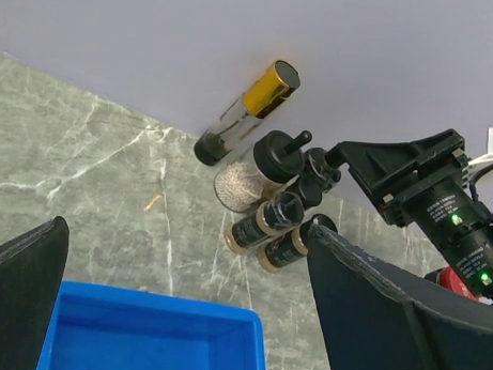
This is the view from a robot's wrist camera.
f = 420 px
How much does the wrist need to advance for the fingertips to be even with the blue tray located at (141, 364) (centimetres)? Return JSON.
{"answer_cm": 3.8}
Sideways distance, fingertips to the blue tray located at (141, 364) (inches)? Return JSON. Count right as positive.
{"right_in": -2.1}
